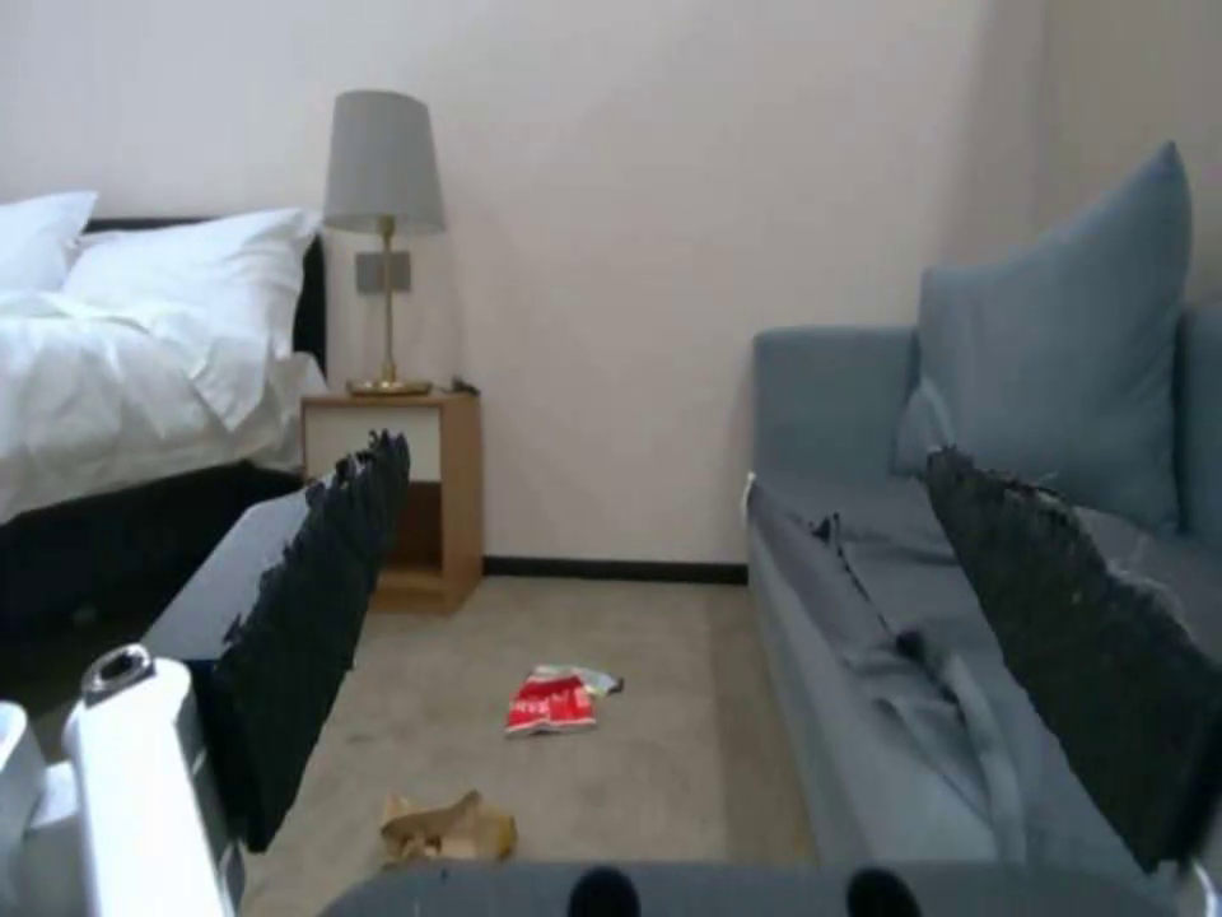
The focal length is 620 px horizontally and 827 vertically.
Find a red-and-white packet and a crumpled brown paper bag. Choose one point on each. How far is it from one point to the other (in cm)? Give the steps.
Red-and-white packet: at (550, 702), depth ≈ 119.5 cm
Crumpled brown paper bag: at (446, 828), depth ≈ 84.0 cm
Gap in the image plane ≈ 11.0 cm
Depth gap = 119.5 − 84.0 = 35.5 cm
Distance = √(gap in the image plane² + depth gap²) = √(11.0² + 35.5²) = 37.2 cm
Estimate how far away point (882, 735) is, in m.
0.491
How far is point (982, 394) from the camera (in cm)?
131.5
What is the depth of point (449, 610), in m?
1.685
